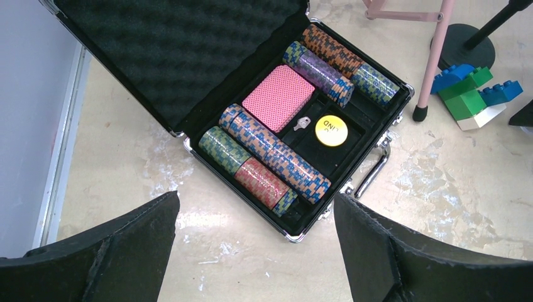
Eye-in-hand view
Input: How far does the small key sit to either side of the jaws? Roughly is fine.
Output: Just about 6 centimetres to the right.
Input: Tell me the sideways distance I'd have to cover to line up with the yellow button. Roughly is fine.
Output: Roughly 10 centimetres to the right for the yellow button.
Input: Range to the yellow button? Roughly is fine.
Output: 41 centimetres, roughly.
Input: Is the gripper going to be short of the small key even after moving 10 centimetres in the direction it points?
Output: Yes
